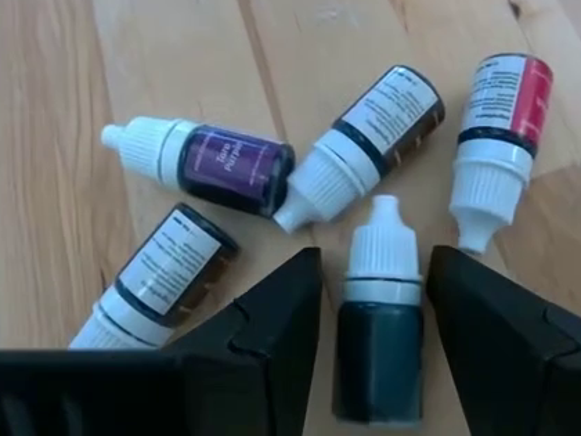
To pass between the dark white-capped dropper bottle at (378,379) and the purple-labelled bottle at (223,165) without going around either, which side of the dark white-capped dropper bottle at (378,379) should the fingers skim past, left or right?
left
As the camera sees it, on which side, left or right, is the purple-labelled bottle at (223,165) free to be touched without a sideways swipe also catching the dark white-capped dropper bottle at (378,379)?
left
